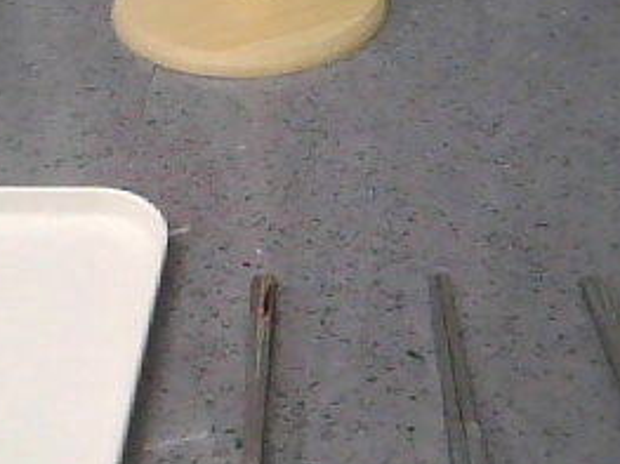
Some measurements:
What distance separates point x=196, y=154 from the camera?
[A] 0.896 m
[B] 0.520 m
B
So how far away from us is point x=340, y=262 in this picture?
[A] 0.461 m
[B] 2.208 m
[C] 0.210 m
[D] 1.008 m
A
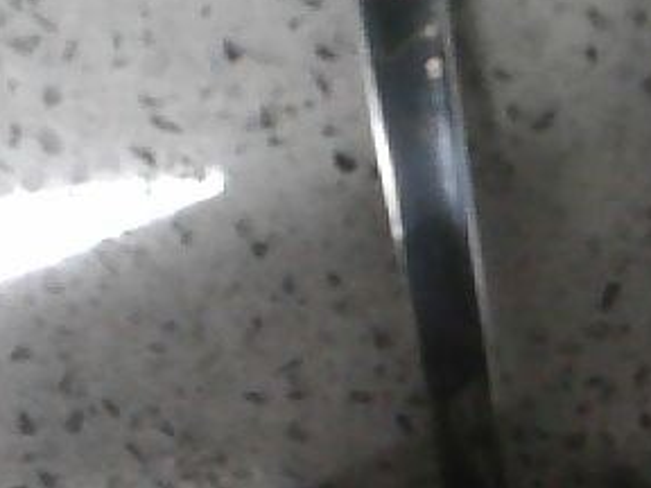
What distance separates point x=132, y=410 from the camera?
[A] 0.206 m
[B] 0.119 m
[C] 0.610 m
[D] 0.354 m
B
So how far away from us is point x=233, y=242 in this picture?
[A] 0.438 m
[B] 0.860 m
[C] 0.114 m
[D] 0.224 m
C
